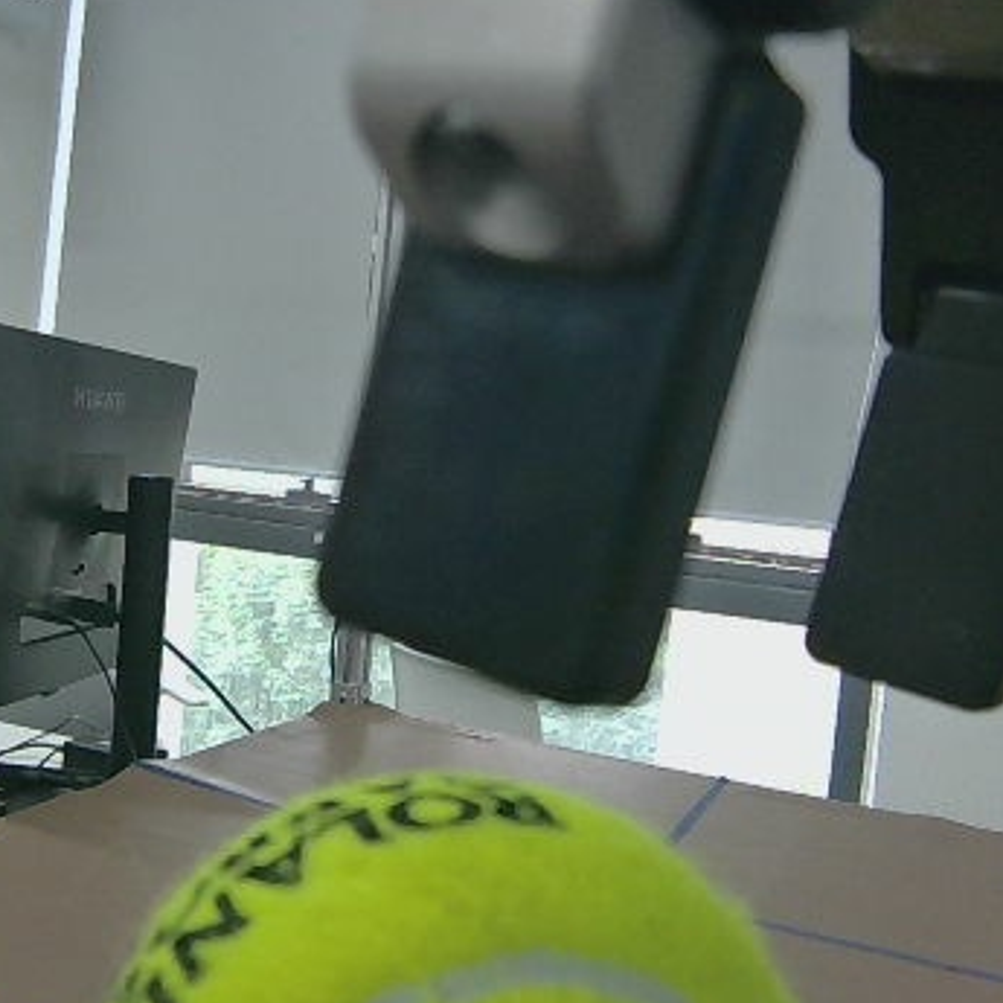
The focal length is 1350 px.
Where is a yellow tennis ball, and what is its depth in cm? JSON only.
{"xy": [428, 972], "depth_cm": 9.5}
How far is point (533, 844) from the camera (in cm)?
10.5
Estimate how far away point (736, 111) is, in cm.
7.8
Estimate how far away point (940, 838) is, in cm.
112.3
